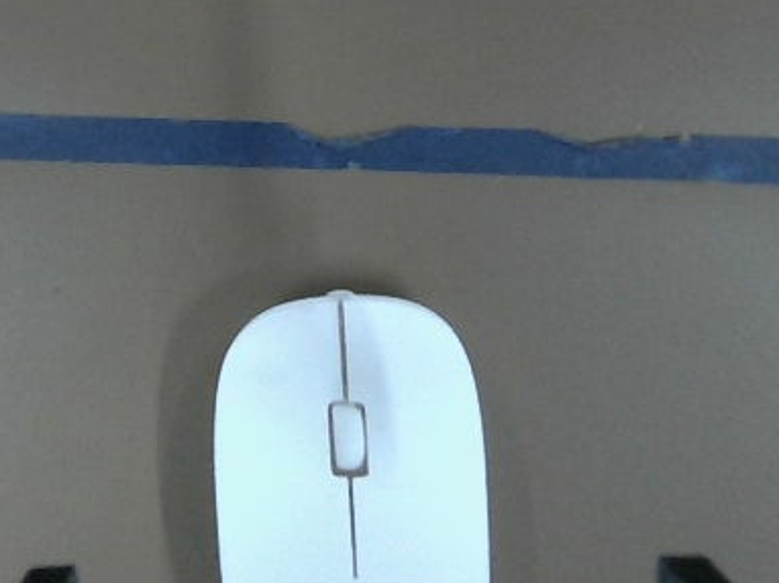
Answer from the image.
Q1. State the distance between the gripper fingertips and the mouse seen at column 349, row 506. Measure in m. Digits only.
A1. 0.037

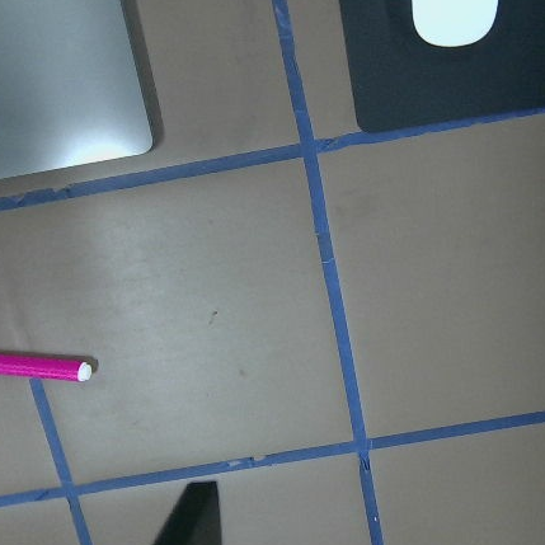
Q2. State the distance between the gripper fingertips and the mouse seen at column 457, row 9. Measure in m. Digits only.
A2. 0.339

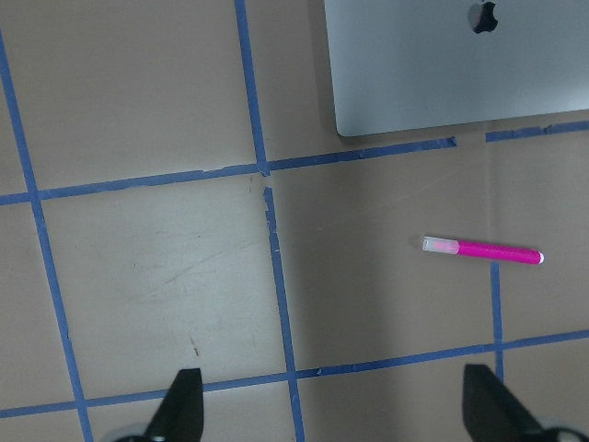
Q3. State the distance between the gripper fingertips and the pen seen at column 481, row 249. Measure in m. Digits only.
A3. 0.357

